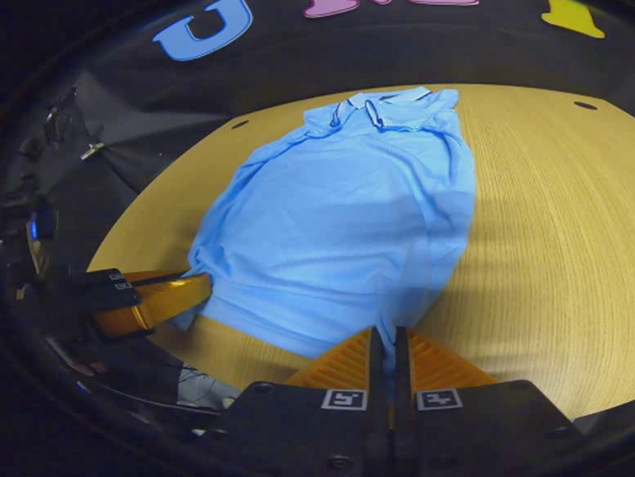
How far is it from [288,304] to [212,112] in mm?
859

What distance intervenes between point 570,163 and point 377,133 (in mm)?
274

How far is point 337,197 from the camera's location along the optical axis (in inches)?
10.56

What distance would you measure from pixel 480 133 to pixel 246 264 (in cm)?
33.9

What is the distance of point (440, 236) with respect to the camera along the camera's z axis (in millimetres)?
185

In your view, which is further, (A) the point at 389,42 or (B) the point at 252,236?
(A) the point at 389,42

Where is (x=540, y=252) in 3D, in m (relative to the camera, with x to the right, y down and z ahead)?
(0.160, 0.014, 0.138)

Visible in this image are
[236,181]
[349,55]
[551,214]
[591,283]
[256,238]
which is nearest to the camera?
[591,283]

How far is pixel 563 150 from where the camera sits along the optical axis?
7.80 inches

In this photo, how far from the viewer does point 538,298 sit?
0.389ft

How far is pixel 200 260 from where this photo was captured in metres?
0.249

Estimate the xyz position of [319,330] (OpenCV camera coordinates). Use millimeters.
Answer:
(-1, 66, 159)

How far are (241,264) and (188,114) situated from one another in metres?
0.810

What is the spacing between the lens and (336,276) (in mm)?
189

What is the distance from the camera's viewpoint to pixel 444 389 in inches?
2.50

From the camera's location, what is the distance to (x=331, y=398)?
6.9 cm

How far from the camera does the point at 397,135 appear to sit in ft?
1.074

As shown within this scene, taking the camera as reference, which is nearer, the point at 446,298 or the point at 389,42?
the point at 446,298

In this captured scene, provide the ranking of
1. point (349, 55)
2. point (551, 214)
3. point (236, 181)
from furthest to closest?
point (349, 55), point (236, 181), point (551, 214)

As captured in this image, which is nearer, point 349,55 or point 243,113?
point 349,55

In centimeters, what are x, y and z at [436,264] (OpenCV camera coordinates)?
(8.3, 2.2, 16.8)

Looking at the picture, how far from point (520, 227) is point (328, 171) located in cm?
22.9

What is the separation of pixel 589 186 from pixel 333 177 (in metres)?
0.296
